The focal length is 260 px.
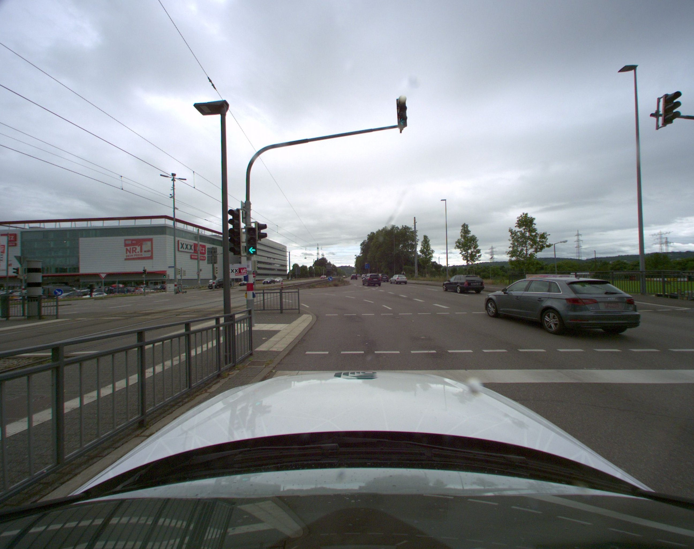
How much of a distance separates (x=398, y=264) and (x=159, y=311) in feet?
177

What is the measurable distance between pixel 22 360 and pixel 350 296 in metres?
15.2

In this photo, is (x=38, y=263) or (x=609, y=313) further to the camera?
(x=38, y=263)

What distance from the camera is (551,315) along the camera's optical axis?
6.59m

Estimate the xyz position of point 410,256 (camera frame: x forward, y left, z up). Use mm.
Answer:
(62127, -14029, 3999)

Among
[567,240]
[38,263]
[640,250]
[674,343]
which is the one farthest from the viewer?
[567,240]

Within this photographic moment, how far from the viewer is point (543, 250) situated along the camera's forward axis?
2411cm

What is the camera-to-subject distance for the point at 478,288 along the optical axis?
1892cm

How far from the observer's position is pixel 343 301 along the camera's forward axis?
1570cm

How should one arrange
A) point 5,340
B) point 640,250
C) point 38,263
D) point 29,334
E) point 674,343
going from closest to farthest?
point 674,343, point 5,340, point 29,334, point 38,263, point 640,250

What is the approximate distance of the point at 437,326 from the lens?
769 cm

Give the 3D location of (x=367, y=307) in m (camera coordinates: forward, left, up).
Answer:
(12.31, -0.75, -1.61)

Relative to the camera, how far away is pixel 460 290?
2010 cm

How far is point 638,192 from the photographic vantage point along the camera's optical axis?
1391 centimetres

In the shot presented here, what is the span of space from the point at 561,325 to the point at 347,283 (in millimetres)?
31169

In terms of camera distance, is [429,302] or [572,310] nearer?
[572,310]

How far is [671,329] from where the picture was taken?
6.94 meters

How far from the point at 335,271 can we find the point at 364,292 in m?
11.8

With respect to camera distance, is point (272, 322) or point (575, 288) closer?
point (575, 288)

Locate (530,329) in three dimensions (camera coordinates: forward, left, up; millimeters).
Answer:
(7081, -4870, -1513)

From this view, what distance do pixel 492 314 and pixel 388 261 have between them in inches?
2326

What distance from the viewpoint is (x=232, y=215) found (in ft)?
25.3

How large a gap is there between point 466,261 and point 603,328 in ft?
106
